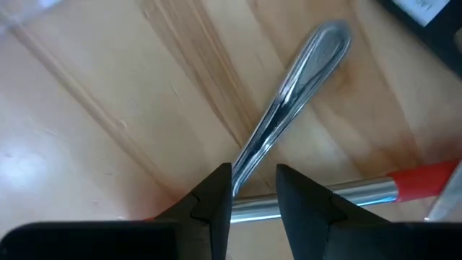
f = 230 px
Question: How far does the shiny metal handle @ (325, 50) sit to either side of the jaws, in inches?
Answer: About 1.4 inches to the right.

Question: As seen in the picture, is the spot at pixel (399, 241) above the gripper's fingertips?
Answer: No.

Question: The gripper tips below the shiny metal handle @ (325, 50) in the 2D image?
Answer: Yes.

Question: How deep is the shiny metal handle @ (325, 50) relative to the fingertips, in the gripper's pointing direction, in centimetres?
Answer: 2.5 centimetres or so.

